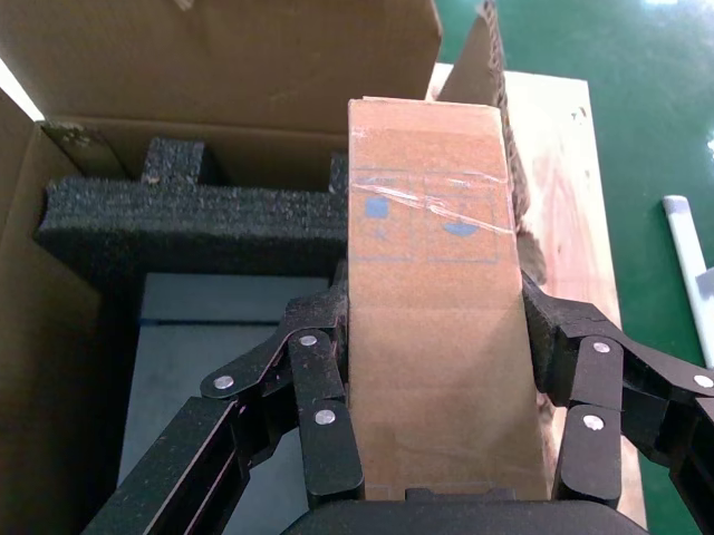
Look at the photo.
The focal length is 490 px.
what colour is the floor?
the floor is green.
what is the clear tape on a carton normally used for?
it's normally used to seal the carton shut.
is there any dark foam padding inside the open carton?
yes, there's dark foam padding inside it.
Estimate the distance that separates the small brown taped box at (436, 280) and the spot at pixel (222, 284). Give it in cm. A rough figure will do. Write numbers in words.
thirty centimetres
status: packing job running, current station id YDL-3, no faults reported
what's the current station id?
the current station id is YDL-3.
